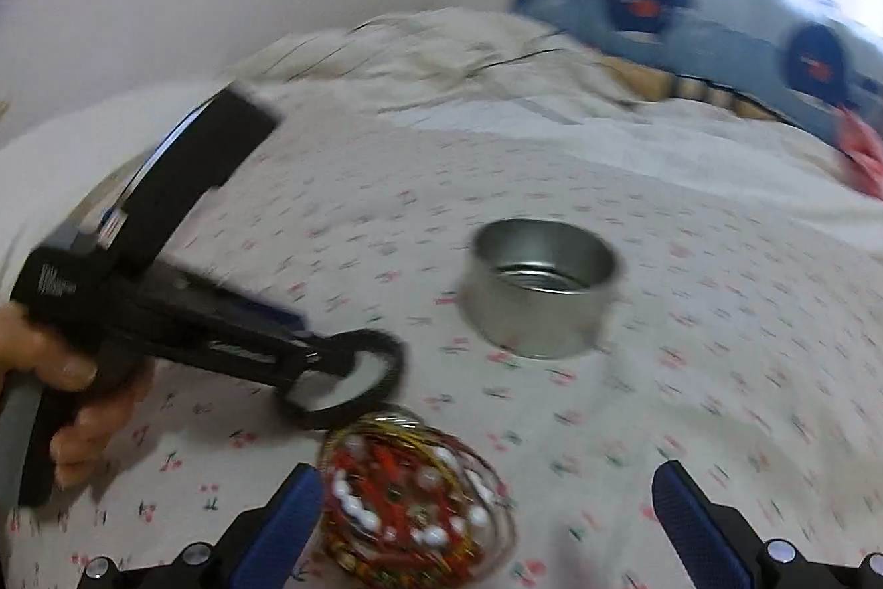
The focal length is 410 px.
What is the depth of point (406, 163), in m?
0.437
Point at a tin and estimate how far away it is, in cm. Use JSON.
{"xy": [541, 295], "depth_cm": 22.0}
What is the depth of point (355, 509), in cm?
15.4
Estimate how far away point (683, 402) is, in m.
0.212
